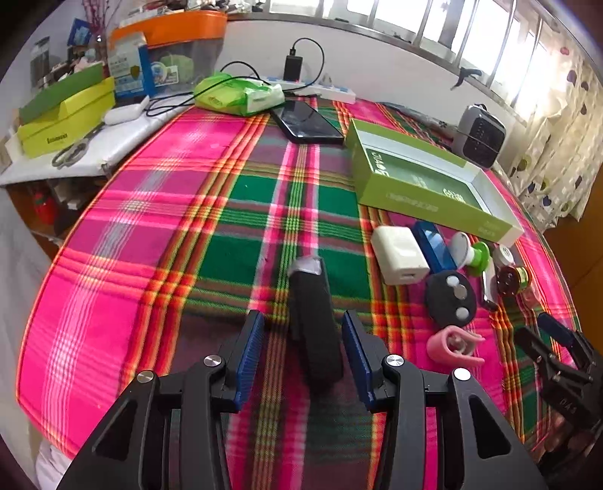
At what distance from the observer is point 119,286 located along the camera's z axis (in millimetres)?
117

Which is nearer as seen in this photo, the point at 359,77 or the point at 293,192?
the point at 293,192

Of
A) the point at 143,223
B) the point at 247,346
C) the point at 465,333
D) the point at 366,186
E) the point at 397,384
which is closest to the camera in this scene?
the point at 397,384

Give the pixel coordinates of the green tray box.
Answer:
(426,189)

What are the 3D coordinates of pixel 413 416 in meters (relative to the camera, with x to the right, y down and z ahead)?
(0.033, 0.046, 0.049)

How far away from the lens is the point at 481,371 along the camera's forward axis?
117 millimetres

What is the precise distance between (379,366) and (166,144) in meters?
0.302

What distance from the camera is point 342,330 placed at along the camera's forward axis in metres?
0.125

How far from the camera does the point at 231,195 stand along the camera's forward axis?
0.183 m

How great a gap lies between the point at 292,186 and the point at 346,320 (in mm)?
134

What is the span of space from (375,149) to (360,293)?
0.225 meters

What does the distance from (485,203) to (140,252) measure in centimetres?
42.7

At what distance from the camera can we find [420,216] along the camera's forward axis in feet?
0.655

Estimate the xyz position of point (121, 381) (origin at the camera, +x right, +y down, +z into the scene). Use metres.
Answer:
(-0.098, 0.069, 0.084)

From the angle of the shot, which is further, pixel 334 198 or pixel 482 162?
pixel 482 162

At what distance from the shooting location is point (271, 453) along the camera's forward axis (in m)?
0.082

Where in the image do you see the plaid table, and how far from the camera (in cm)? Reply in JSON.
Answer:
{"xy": [151, 226], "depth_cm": 15.0}

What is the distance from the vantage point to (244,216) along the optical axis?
0.170 m

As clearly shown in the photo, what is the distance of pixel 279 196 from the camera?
0.191 metres
